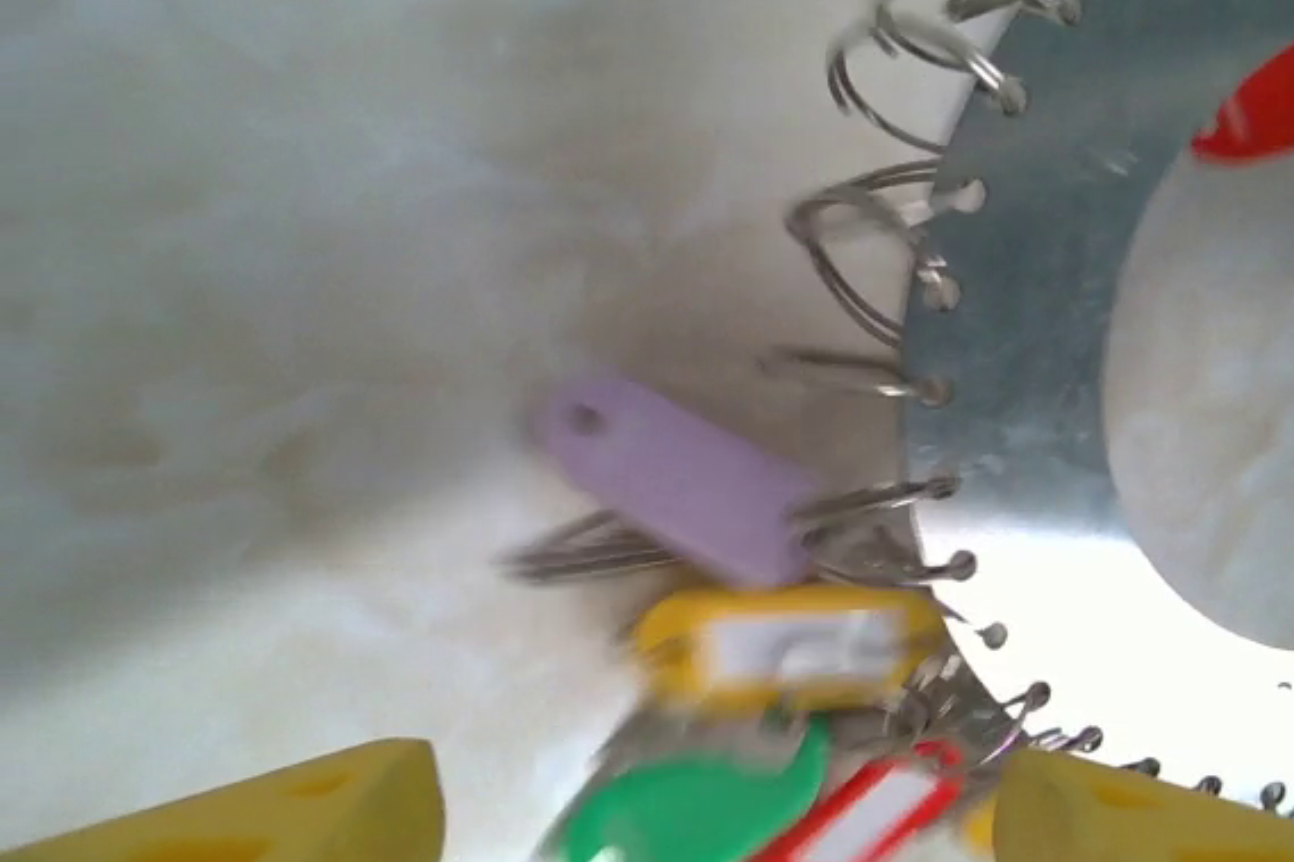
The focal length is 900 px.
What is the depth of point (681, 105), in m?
0.153
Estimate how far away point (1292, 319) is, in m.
0.247
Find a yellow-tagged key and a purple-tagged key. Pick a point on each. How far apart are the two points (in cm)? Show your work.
Yellow-tagged key: at (822, 647), depth ≈ 13.7 cm
Purple-tagged key: at (694, 487), depth ≈ 14.2 cm
Gap in the image plane ≈ 3.1 cm
Depth gap = 14.2 − 13.7 = 0.5 cm
Distance = √(gap in the image plane² + depth gap²) = √(3.1² + 0.5²) = 3.1 cm
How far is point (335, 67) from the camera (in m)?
0.127
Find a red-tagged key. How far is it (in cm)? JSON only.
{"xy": [826, 854], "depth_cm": 16.0}
